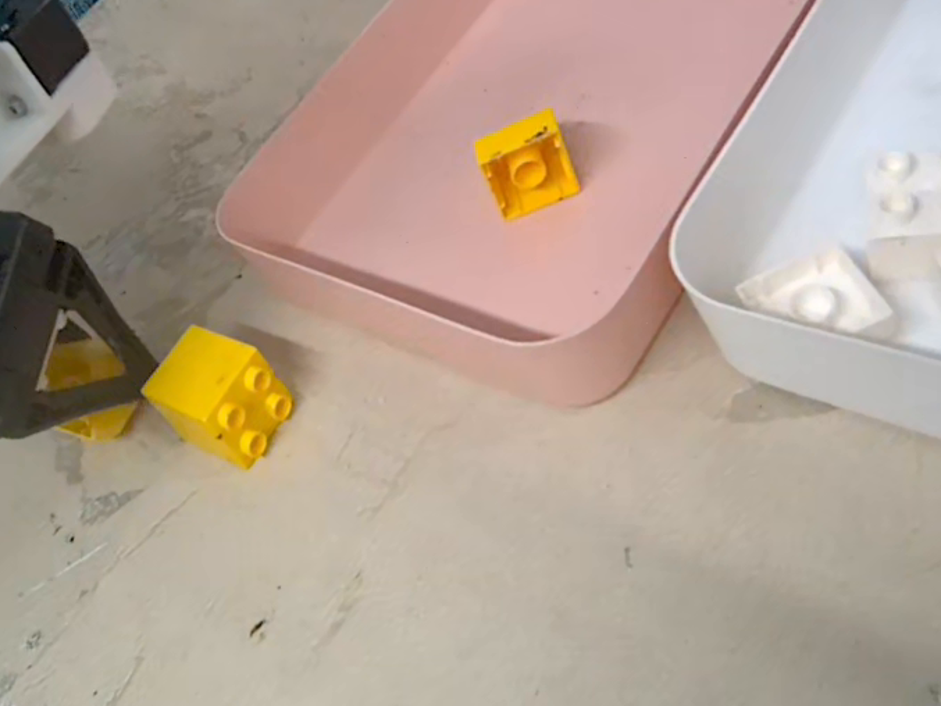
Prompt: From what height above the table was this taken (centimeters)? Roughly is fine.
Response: 25 cm

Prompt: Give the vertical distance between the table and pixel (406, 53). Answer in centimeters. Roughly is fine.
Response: 2 cm

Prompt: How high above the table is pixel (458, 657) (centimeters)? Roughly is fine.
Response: 0 cm

